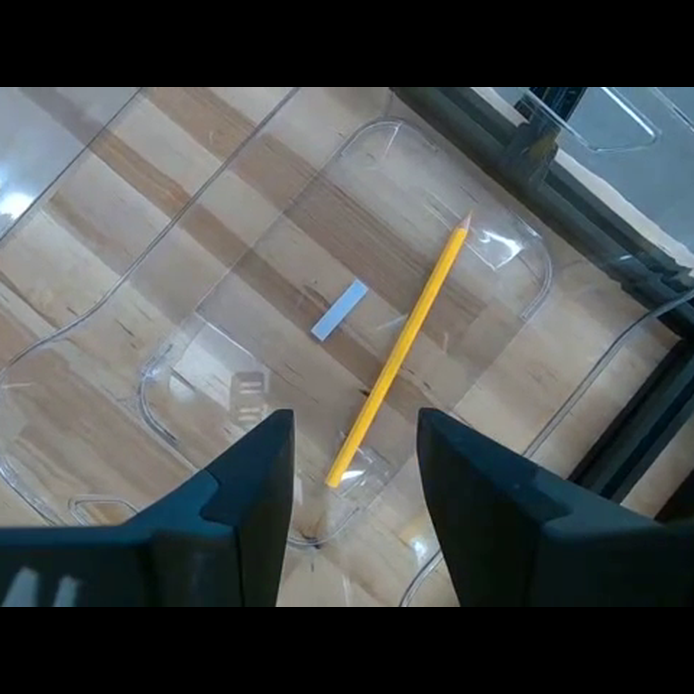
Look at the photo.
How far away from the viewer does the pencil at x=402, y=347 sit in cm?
27.4 centimetres
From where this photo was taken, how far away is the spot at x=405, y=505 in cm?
27.6 centimetres
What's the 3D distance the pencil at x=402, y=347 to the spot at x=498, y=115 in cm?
13.9 centimetres
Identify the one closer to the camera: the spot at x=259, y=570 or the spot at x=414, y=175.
the spot at x=259, y=570
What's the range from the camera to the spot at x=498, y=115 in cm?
26.5 centimetres
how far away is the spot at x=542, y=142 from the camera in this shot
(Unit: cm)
26.3 centimetres
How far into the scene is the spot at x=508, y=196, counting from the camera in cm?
28.5 centimetres
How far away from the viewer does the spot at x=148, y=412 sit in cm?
26.3 centimetres
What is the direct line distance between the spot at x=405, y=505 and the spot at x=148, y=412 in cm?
15.8 centimetres
